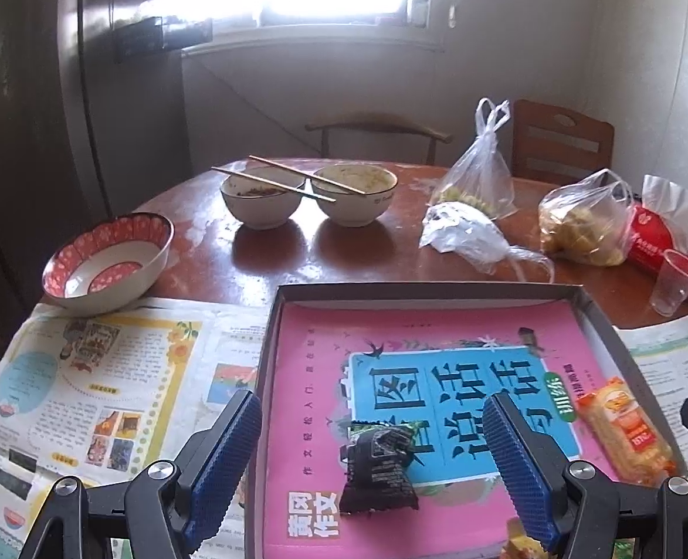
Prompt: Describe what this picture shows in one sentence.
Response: A two-fingered gripper reaches over a shallow box holding a pink and blue book and wrapped snacks, on a table with bowls, plastic bags and printed paper.

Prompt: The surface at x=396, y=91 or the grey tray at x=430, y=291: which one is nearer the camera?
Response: The grey tray at x=430, y=291.

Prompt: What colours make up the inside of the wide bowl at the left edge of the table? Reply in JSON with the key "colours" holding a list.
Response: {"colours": ["red", "white"]}

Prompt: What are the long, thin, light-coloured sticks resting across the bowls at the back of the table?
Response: Chopsticks

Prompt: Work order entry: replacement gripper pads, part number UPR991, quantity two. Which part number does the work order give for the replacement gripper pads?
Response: UPR991

